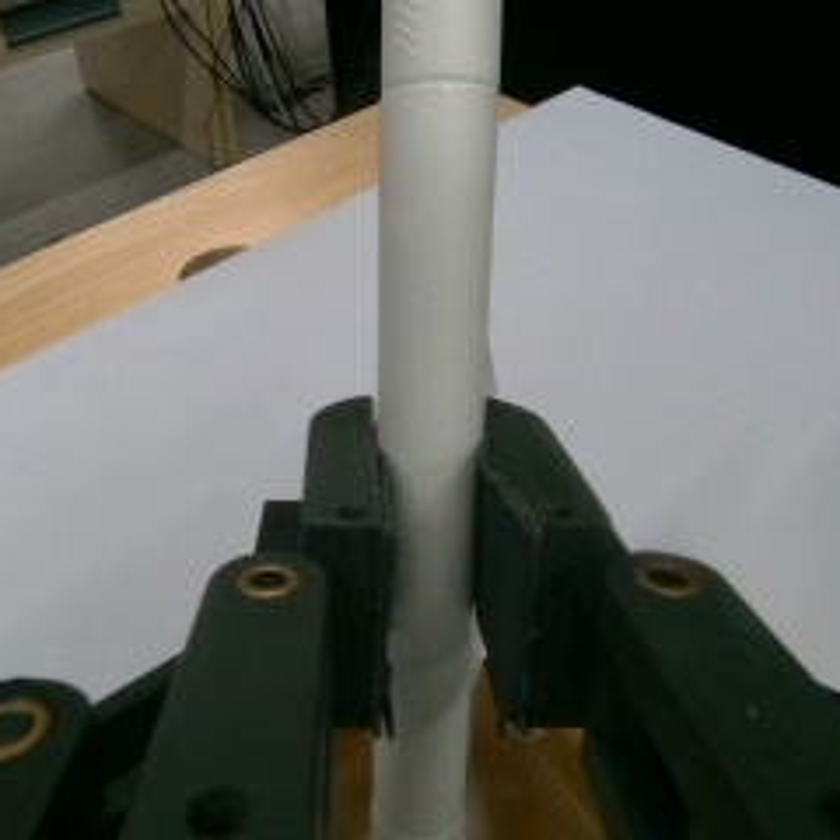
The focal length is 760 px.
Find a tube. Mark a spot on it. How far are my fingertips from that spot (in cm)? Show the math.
Where the fingertips would meet: at (405, 471), depth ~ 11.4 cm
Tube: at (442, 351), depth ~ 8.7 cm
Forward = object depth - fingertip depth = 8.7 - 11.4 = -2.7 cm
Right of the fingertips ~ 0.2 cm
Down from the fingertips ~ -1.5 cm
Total distance = sqrt(forward**2 + right**2 + down**2) = sqrt((-2.7)**2 + 0.2**2 + (-1.5)**2) = 3.1 cm
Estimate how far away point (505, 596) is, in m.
0.084
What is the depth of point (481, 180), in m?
0.084
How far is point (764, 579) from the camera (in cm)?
22.8
